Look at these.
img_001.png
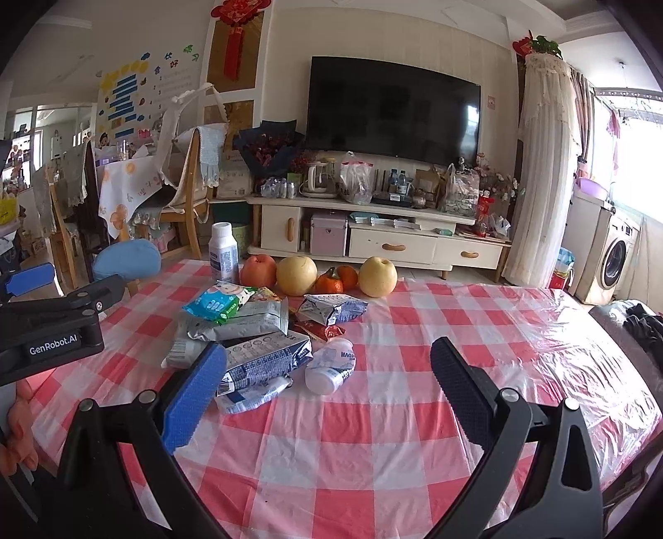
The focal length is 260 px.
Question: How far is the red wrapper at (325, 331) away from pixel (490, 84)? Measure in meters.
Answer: 2.16m

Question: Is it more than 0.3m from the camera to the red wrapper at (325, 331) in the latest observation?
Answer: yes

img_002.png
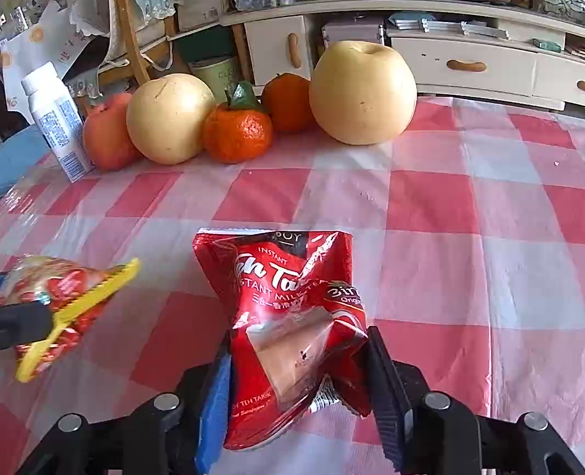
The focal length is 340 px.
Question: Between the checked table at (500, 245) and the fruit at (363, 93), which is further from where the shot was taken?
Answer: the fruit

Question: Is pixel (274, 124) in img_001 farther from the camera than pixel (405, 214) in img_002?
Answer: yes

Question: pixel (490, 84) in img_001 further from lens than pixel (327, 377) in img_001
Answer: yes

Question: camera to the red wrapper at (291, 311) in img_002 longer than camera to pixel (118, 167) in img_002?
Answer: no

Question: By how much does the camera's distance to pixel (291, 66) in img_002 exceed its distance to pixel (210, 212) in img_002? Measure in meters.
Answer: 0.98m

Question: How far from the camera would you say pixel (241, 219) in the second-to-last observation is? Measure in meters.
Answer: 1.60m

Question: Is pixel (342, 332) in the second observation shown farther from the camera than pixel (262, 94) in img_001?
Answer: no

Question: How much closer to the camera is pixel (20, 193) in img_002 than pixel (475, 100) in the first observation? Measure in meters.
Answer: 0.94m

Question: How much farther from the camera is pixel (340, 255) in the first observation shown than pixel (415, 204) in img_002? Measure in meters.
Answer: 1.35m

